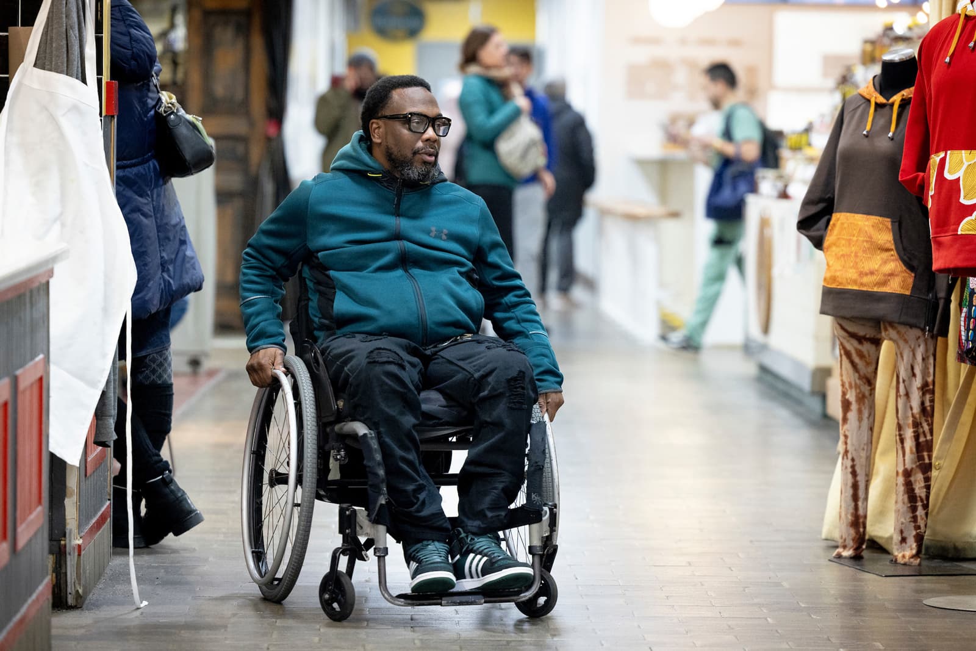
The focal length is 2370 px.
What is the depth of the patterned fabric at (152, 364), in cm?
643.3
